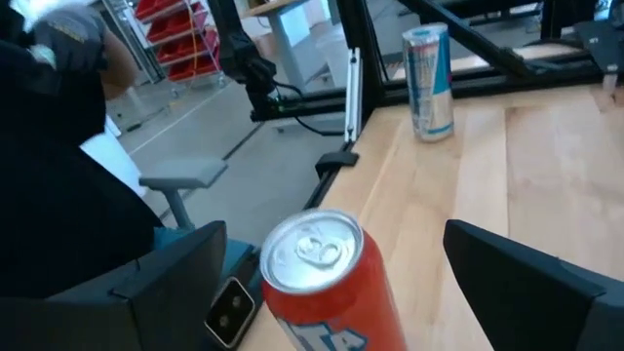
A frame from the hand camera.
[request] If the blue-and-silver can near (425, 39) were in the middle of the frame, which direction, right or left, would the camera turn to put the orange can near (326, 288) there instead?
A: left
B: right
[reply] A
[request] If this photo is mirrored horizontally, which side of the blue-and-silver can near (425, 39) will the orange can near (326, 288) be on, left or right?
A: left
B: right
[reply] B
